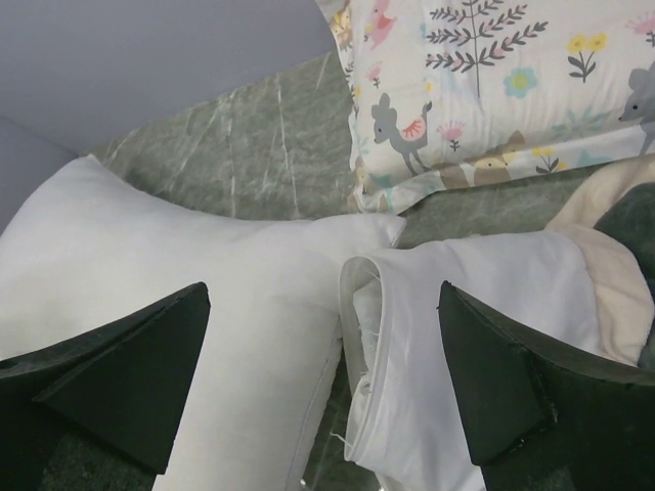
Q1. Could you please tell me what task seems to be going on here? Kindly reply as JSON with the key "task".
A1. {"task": "handling or arranging pillows and pillowcases"}

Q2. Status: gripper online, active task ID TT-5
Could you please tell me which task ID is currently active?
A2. The active task ID is TT-5.

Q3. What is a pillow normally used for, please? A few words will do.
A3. Resting the head while sleeping

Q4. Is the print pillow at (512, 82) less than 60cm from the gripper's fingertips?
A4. Yes.

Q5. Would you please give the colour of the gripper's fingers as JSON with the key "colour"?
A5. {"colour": "black"}

